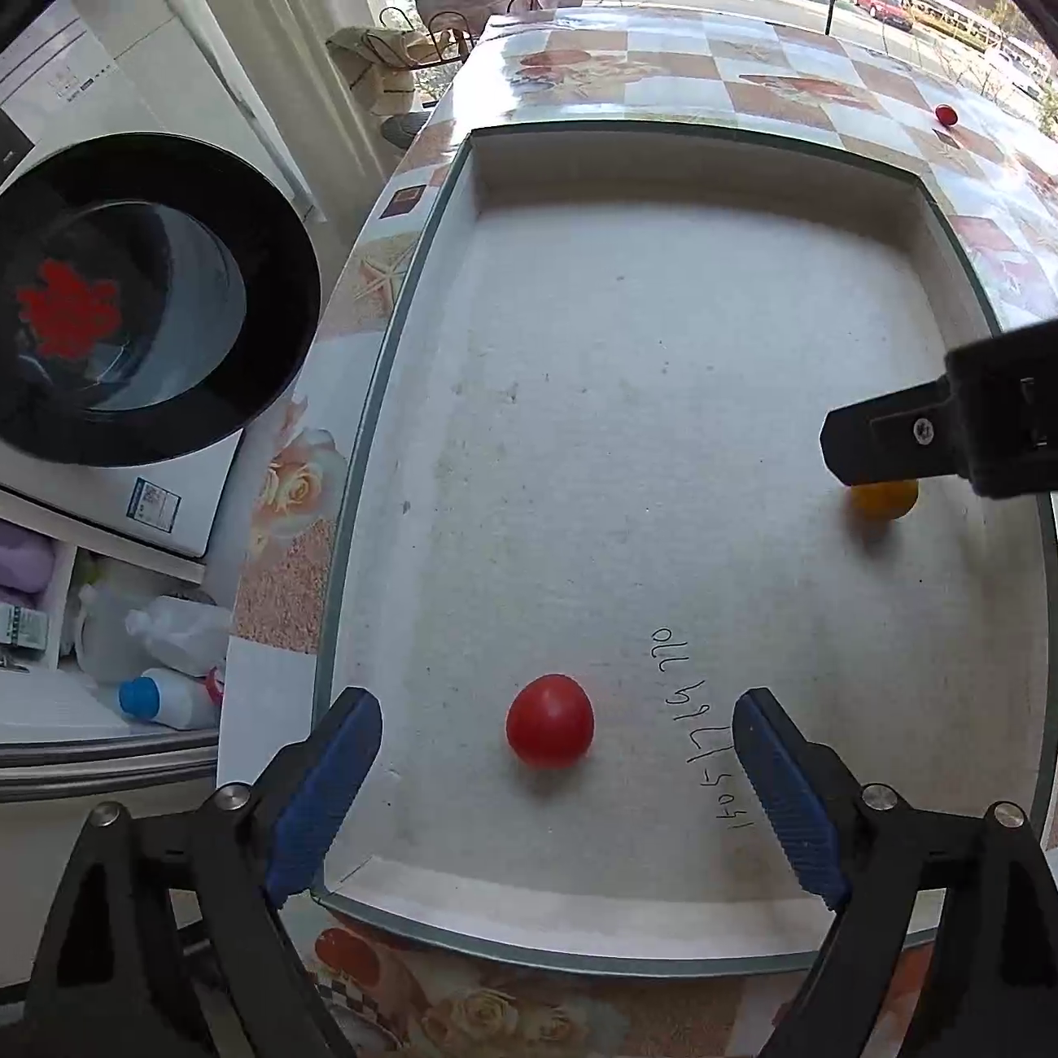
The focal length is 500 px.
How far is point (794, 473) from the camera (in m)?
0.14
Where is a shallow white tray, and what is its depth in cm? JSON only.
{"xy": [631, 328], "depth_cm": 16.1}
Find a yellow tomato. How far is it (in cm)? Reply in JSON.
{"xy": [884, 501], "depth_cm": 12.4}
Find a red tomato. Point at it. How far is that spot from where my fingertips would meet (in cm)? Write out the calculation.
Where the fingertips would meet: pixel (555, 686), depth ~ 13.1 cm
Red tomato: pixel (549, 718), depth ~ 11.9 cm
Forward = object depth - fingertip depth = 11.9 - 13.1 = -1.2 cm
Right of the fingertips ~ -0.1 cm
Down from the fingertips ~ 0.5 cm
Total distance = sqrt(forward**2 + right**2 + down**2) = sqrt((-1.2)**2 + (-0.1)**2 + 0.5**2) = 1.3 cm
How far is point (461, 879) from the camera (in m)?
0.13
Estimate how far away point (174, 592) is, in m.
0.73
